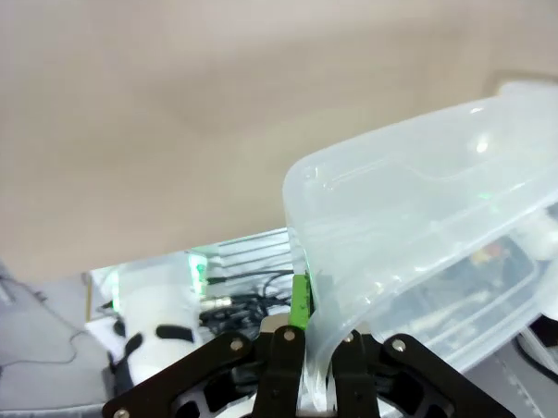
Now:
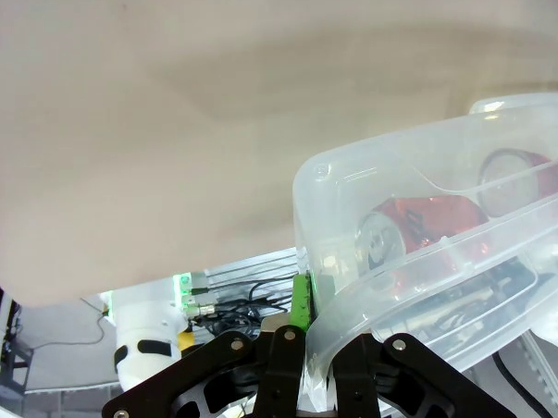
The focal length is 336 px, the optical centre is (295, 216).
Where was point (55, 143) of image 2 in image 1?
[123, 57]
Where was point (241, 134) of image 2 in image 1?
[319, 79]
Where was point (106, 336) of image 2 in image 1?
[80, 355]
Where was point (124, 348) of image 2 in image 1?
[138, 336]
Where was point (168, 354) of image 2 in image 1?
[190, 340]
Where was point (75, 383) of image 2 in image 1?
[44, 405]
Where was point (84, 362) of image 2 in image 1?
[55, 383]
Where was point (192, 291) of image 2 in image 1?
[209, 280]
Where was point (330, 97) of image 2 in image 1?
[397, 57]
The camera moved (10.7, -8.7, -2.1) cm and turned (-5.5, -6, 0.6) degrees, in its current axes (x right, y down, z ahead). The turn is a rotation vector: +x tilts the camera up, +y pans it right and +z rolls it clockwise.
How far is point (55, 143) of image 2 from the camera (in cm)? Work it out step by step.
In image 1: (123, 57)
Lens distortion: too large to triangulate
Estimated depth ~ 25.9 cm
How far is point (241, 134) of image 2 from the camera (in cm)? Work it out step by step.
In image 1: (319, 79)
Lens distortion: too large to triangulate
Estimated depth ~ 31.9 cm
